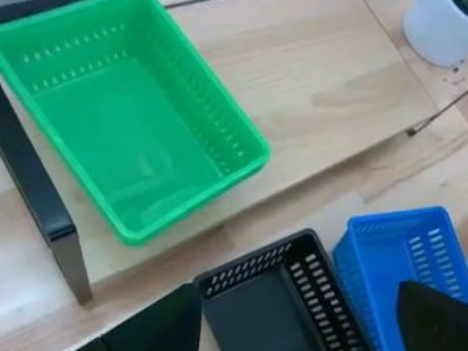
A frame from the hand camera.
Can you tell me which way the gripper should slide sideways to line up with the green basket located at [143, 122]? left
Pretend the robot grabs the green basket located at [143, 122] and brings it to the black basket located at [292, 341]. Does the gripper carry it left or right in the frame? right
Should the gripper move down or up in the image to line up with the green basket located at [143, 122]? up
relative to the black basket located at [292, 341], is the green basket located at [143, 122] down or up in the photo up
